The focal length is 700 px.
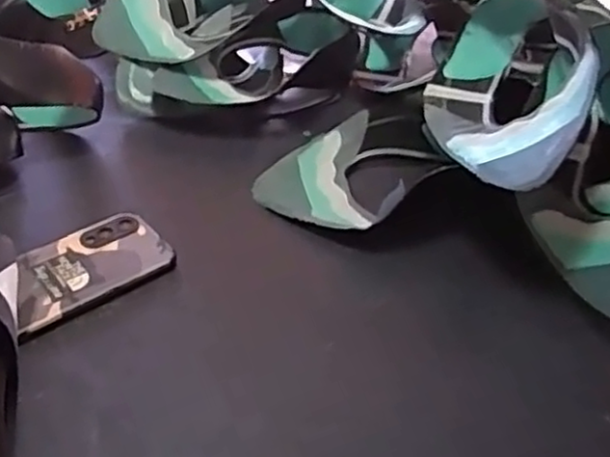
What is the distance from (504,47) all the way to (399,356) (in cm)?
38.3

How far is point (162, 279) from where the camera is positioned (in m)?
0.56

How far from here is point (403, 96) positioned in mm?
782

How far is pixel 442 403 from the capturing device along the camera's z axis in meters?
0.51

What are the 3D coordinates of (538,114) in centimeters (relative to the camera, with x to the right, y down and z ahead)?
(19.4, -9.7, 60.7)

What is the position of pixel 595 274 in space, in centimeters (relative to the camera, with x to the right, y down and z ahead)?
(22.9, 3.5, 59.2)

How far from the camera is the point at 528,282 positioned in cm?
61.9

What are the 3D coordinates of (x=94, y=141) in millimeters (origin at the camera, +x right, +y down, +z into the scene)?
(-215, -89, 692)

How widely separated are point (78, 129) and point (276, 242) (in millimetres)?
255

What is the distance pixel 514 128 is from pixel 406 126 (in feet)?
0.52

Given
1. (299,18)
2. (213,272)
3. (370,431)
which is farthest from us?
(299,18)

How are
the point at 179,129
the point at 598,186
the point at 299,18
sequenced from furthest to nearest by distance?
1. the point at 299,18
2. the point at 179,129
3. the point at 598,186

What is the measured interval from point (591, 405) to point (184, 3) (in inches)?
23.02

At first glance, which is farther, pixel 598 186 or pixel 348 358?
pixel 598 186

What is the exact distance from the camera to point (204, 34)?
2.569 ft

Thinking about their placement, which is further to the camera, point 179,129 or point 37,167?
point 179,129

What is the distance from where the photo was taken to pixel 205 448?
0.45 metres

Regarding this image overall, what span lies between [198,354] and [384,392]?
0.439ft

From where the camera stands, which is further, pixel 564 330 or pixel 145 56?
pixel 145 56

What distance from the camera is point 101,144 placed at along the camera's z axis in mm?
690

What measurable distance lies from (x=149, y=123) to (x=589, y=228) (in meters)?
0.43

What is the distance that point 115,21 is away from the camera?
762 millimetres

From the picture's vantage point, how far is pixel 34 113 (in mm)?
689
